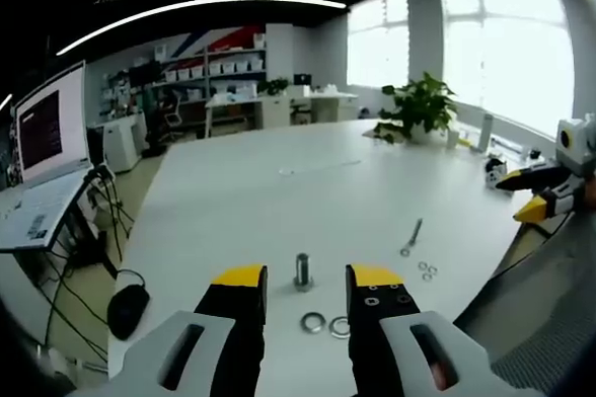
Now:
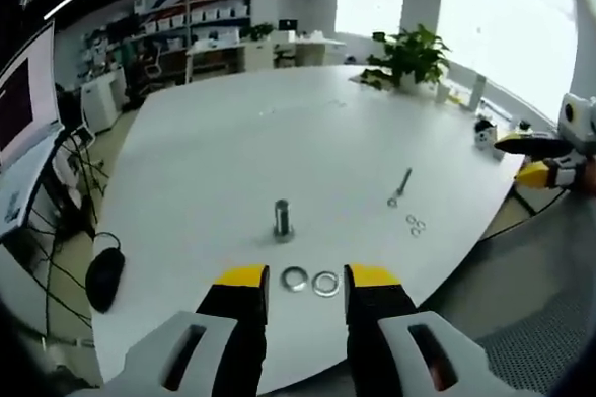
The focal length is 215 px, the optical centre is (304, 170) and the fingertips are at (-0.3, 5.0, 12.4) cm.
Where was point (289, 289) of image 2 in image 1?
[308, 331]
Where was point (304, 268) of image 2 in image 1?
[322, 314]
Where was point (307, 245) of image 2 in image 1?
[325, 293]
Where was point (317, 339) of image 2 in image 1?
[330, 375]
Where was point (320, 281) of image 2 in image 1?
[337, 324]
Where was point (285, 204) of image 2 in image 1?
[305, 257]
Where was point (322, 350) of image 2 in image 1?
[335, 385]
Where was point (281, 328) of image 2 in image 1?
[297, 364]
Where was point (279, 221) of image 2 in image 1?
[299, 272]
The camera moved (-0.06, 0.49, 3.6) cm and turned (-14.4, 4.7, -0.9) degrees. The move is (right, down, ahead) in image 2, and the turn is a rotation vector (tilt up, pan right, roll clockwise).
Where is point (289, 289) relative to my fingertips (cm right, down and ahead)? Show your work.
In image 1: (308, 331)
Lens distortion: too large to triangulate
Depth by eye ≈ 24.2 cm
Right of the camera ≈ -1.9 cm
Down from the camera ≈ 15.0 cm
From the fingertips = (right, down, depth) - fingertips = (-1.9, 15.0, 24.2) - (-0.3, 5.0, 12.4) = (-1.6, 10.0, 11.8) cm
Between the fingers? no
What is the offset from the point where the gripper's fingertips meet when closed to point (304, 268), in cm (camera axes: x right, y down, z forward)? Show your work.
In image 1: (322, 314)
Lens distortion: too large to triangulate
Depth by eye ≈ 26.6 cm
Right of the camera ≈ 0.0 cm
Down from the camera ≈ 13.1 cm
From the fingertips = (right, down, depth) - fingertips = (0.0, 13.1, 26.6) - (-0.3, 5.0, 12.4) = (0.3, 8.1, 14.2) cm
Between the fingers? no
